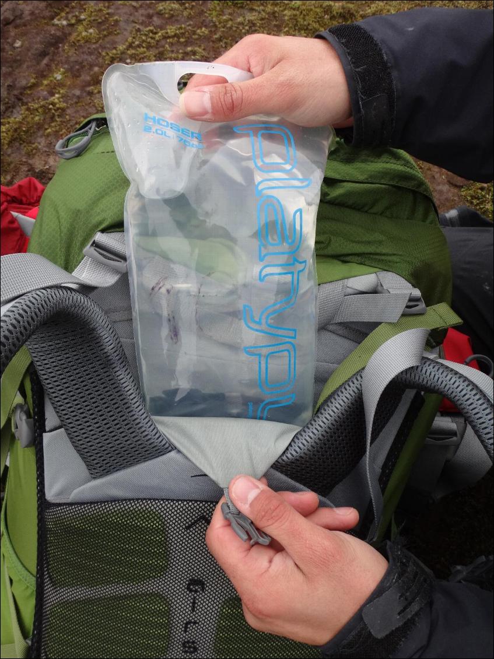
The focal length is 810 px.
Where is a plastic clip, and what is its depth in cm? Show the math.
Location: (244, 527)
Opposite edges: (221, 508), (266, 544)
Span in pixels = sqrt((266 - 221)^2 + (544 - 508)^2) = 58 px
Actual span ≈ 4.2 cm
Depth = focal length * actual span / span in pixels = 810 * 4.2 / 58 = 58.7 cm
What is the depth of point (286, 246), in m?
0.645
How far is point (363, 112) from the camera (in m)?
0.682
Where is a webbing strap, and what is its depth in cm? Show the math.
Location: (373, 391)
Opposite edges: (371, 539), (399, 333)
Span in pixels = sqrt((399 - 371)^2 + (539 - 333)^2) = 208 px
Actual span ≈ 15.2 cm
Depth = focal length * actual span / span in pixels = 810 * 15.2 / 208 = 59.2 cm
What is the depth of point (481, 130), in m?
0.704
